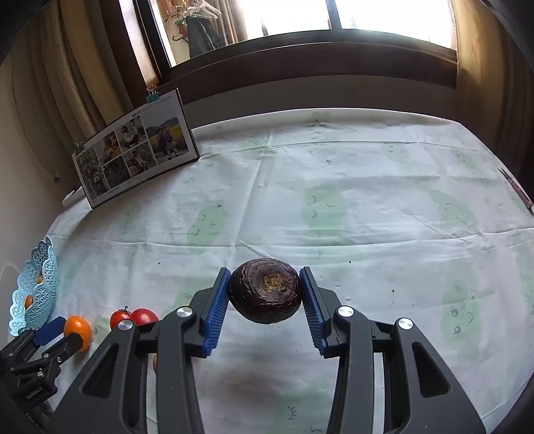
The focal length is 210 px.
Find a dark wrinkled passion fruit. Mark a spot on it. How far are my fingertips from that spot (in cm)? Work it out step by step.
Where the fingertips would meet: at (266, 277), depth ≈ 12.9 cm
Dark wrinkled passion fruit: at (266, 290), depth ≈ 9.8 cm
Ahead = object depth − fingertip depth = 9.8 − 12.9 = -3.1 cm
Right of the fingertips ≈ 0.0 cm
Down from the fingertips ≈ -0.2 cm
Straight-line distance = √(ahead² + right² + down²) = √((-3.1)² + 0.0² + (-0.2)²) = 3.1 cm
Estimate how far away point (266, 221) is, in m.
0.200
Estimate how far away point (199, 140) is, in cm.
39.7
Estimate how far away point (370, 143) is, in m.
0.263
